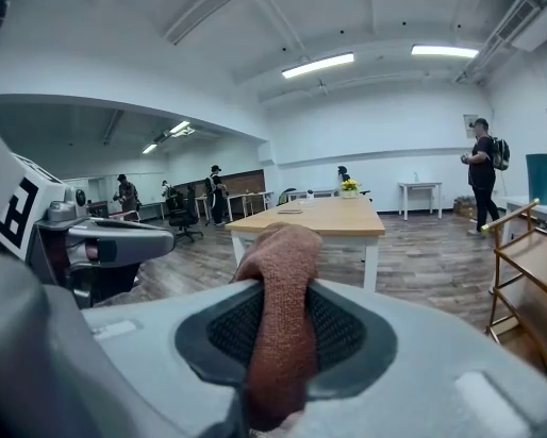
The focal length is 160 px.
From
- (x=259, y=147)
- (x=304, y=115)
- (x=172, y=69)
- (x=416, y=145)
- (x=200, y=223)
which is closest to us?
(x=172, y=69)

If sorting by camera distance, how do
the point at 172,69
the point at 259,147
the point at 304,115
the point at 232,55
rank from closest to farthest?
the point at 172,69
the point at 232,55
the point at 304,115
the point at 259,147

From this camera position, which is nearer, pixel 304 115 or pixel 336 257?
pixel 336 257

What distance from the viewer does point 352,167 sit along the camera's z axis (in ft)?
10.69

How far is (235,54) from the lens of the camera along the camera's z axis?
1.99 metres

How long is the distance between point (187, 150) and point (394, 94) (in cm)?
705.0

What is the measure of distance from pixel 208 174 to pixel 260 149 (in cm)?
258.2

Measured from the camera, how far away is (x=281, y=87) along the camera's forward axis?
3.03 meters

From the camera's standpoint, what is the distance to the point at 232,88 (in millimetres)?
2658

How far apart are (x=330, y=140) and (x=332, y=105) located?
84.9cm

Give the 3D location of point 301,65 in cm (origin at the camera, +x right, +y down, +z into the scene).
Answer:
(38.6, -237.9, 181.5)

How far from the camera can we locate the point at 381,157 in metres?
2.89

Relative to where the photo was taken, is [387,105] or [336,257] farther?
[387,105]

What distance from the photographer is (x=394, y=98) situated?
89.97 inches

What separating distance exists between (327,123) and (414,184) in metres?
2.30

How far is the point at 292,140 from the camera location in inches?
145.18

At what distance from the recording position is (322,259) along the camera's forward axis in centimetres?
186.0

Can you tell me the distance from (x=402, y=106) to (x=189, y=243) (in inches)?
205.67

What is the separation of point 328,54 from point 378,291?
3.52m

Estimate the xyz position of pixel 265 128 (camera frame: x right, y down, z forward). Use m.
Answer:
(-0.240, -2.291, 3.684)

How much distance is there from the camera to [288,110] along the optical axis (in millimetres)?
3485

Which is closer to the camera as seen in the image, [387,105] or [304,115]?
[387,105]

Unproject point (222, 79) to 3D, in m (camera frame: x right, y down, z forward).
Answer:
(-1.070, -2.688, 2.422)
